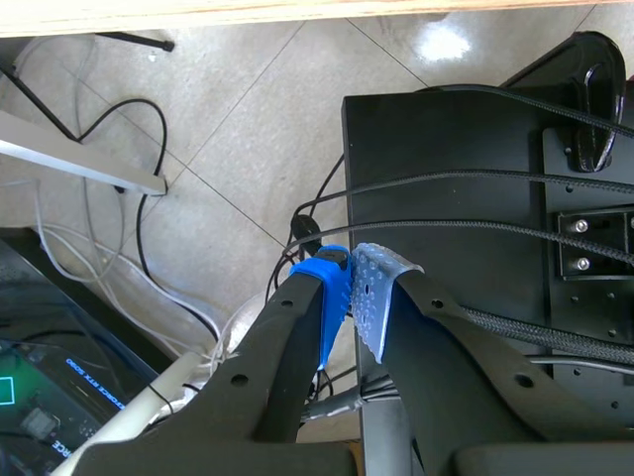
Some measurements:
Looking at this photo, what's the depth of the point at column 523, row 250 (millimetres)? 322 mm
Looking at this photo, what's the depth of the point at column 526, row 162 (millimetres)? 319 mm
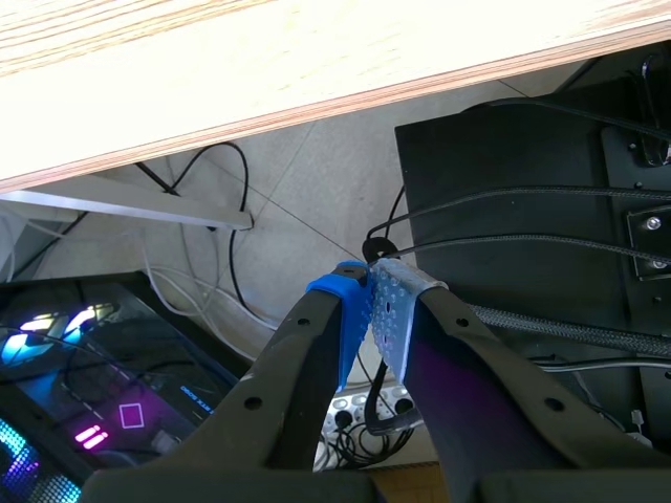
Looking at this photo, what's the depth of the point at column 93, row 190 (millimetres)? 422 mm
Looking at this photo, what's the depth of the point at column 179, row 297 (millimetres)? 918 mm
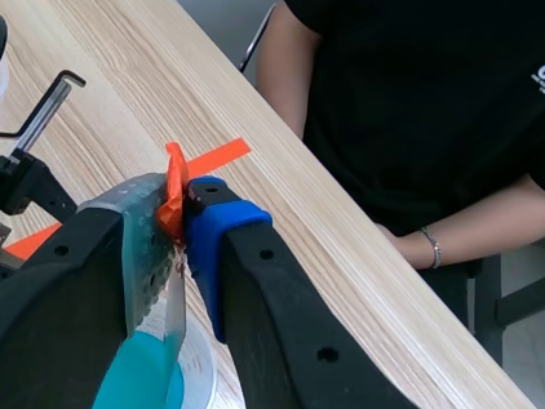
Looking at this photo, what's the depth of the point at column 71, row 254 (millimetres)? 84 mm
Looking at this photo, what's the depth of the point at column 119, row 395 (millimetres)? 356 mm
